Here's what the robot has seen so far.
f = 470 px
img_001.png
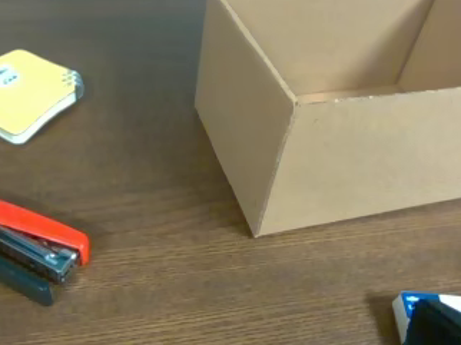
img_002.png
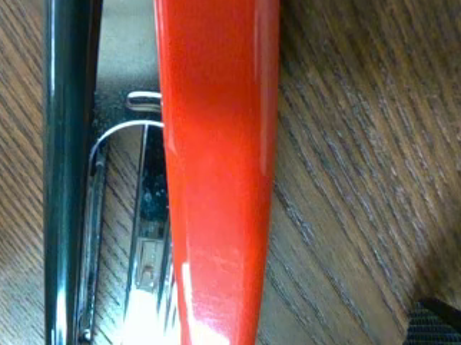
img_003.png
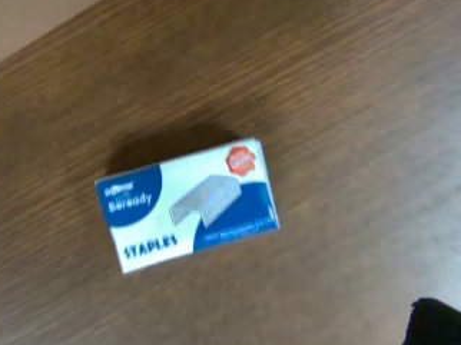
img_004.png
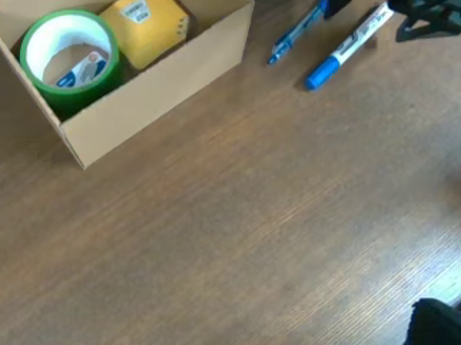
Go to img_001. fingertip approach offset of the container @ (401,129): 15.9 centimeters
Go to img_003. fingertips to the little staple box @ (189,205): 5.3 centimeters
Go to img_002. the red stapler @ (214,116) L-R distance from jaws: 0.5 centimeters to the right
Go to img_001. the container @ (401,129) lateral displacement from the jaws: 11.5 centimeters to the right
